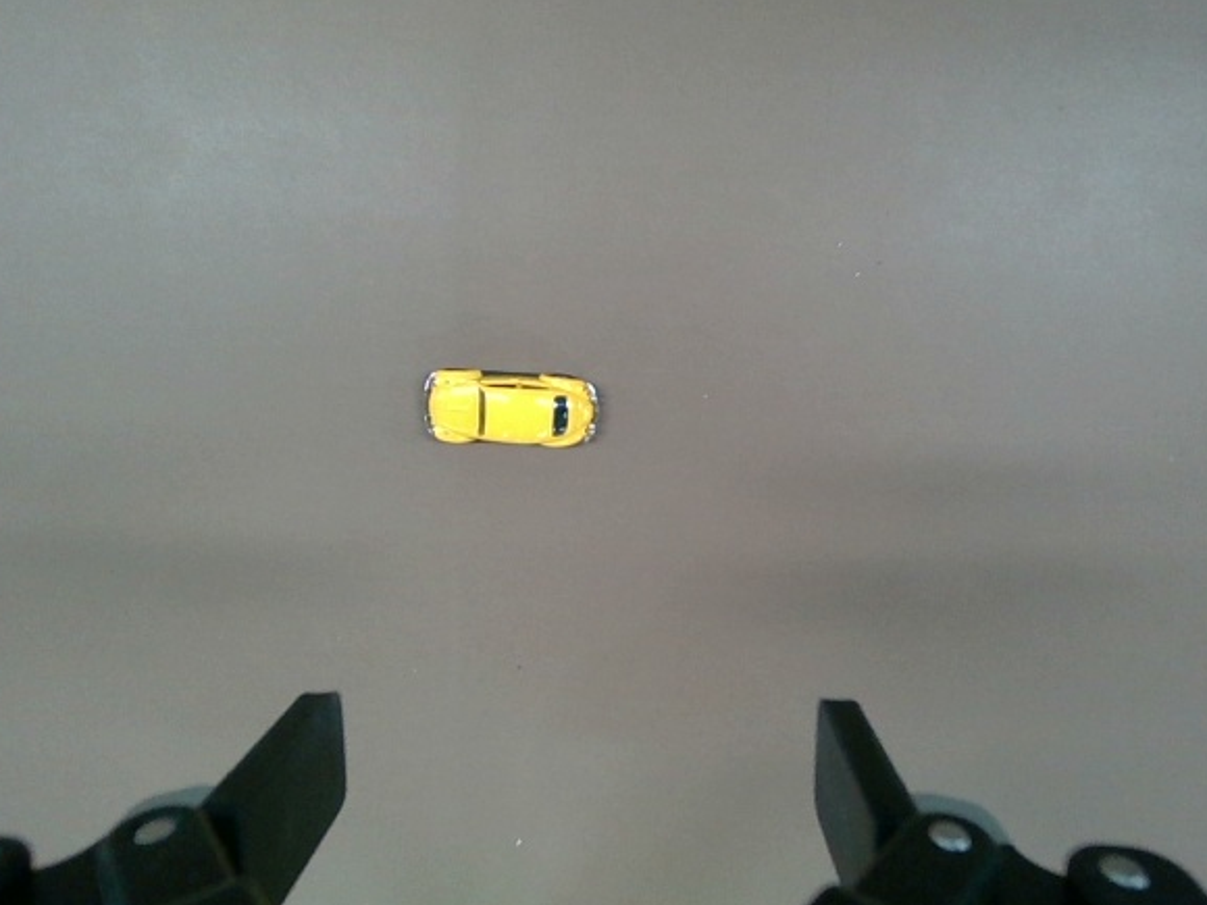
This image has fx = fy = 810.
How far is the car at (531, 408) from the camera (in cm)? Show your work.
Physical span ≈ 11.2 cm
Edge pixels: (424, 404), (599, 411)
Apparent span = √((599 - 424)² + (411 - 404)²) = 175 px
Depth = focal length · physical span / apparent span = 810 · 11.2 / 175 = 51.8 cm
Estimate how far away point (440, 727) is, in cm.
57.6
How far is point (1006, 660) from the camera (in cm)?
58.1
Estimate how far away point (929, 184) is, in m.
0.523
